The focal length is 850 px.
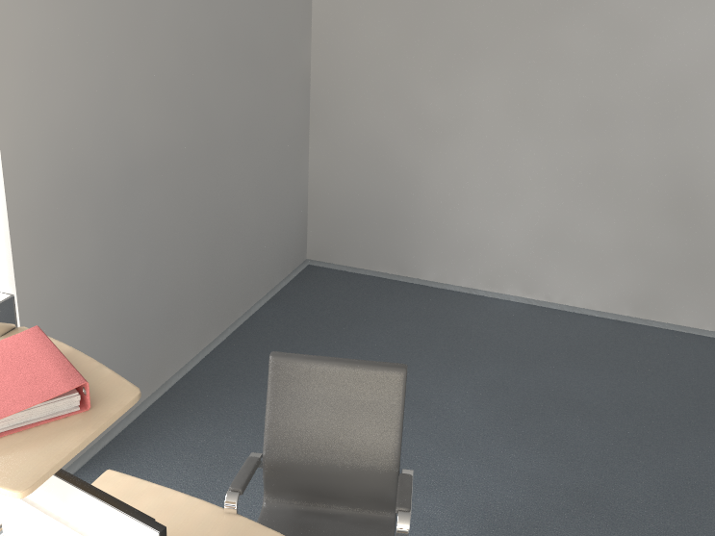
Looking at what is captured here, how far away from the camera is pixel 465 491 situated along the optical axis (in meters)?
4.04

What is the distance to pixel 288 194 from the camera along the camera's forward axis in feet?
19.6

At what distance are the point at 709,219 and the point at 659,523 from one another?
2.27m

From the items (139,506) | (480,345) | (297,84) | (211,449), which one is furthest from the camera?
(297,84)

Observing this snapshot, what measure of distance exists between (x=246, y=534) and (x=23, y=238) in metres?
1.61

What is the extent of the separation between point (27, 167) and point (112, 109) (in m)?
0.61

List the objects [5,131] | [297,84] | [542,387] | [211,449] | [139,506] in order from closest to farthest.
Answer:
[139,506] < [5,131] < [211,449] < [542,387] < [297,84]

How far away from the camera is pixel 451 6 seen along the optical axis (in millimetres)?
5495

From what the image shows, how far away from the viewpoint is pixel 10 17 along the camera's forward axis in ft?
10.3

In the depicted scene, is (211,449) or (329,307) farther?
(329,307)

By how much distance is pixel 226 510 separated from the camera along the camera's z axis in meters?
2.69

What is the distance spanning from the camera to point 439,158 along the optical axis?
5.89 meters

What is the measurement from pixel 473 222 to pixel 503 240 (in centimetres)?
24

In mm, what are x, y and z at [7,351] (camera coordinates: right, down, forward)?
(-815, 195, 1957)

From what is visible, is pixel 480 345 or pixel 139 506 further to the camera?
pixel 480 345

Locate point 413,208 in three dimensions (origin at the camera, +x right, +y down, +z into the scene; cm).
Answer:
(40, -43, 609)

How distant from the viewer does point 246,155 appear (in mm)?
5246

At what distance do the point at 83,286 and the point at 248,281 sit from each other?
1.80 metres

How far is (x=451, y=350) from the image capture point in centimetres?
532

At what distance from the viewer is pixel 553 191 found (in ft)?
18.7

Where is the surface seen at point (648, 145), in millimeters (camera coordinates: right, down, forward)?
(1812, -765, 5399)

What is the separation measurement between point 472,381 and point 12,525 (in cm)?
334

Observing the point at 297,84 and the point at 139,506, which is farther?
the point at 297,84
